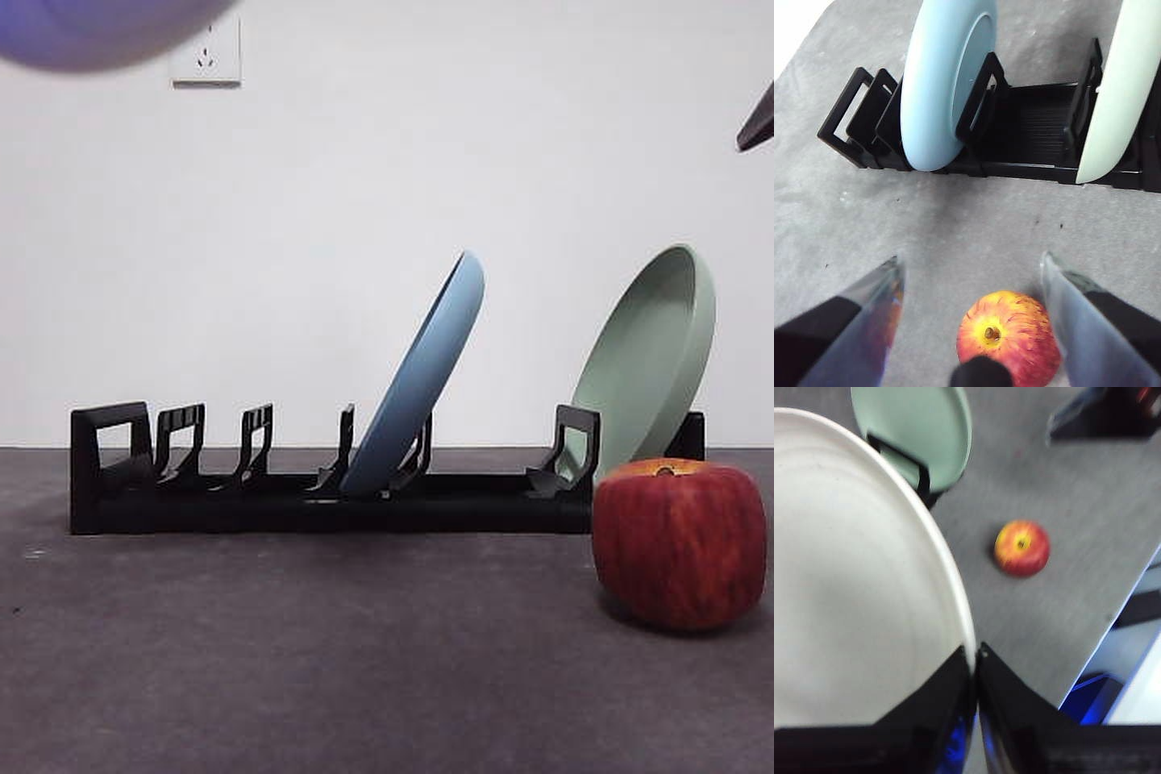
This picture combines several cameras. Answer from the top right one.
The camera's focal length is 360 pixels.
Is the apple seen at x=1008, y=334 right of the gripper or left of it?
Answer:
Right
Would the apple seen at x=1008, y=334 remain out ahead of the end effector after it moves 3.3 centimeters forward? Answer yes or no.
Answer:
Yes
